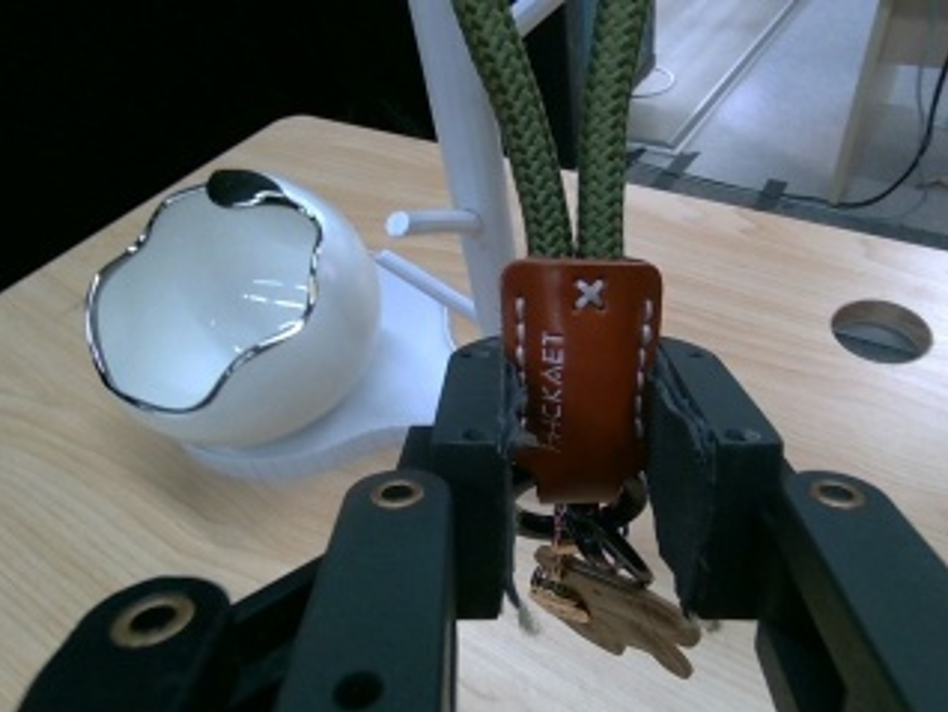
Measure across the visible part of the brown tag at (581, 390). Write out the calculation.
True size: about 3.6 cm
Edges: (581, 260), (581, 501)
Size in the image = 501 - 260 = 241 px
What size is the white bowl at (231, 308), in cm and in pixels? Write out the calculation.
True size: about 12.3 cm
Edges: (136, 416), (338, 214)
Size in the image = sqrt((338 - 136)^2 + (416 - 214)^2) = 286 px
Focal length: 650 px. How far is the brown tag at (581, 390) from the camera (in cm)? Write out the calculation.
Depth = focal length * true size / size in the image = 650 * 3.6 / 241 = 9.7 cm
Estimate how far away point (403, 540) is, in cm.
6.3
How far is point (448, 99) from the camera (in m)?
0.194
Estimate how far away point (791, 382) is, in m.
0.330
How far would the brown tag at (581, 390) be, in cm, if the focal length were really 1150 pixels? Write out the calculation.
Depth = focal length * true size / size in the image = 1150 * 3.6 / 241 = 17.2 cm
